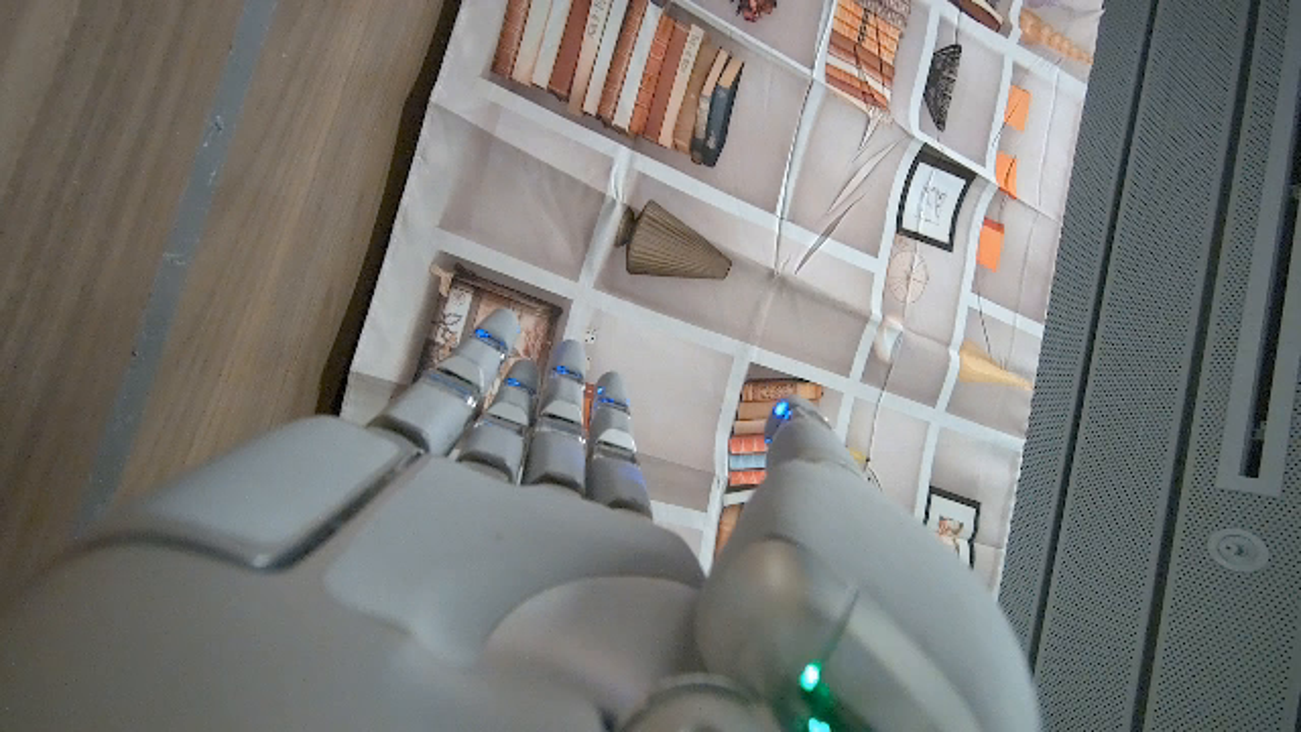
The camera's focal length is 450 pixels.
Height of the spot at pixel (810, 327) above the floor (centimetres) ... 47.6
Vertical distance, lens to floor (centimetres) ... 16.3
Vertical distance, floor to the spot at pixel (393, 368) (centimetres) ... 5.4
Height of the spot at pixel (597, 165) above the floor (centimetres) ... 18.0
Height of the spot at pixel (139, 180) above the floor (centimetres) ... 0.0
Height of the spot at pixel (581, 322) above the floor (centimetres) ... 21.0
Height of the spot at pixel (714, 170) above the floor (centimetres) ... 30.5
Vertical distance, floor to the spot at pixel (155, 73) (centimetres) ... 0.0
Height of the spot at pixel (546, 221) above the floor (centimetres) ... 14.7
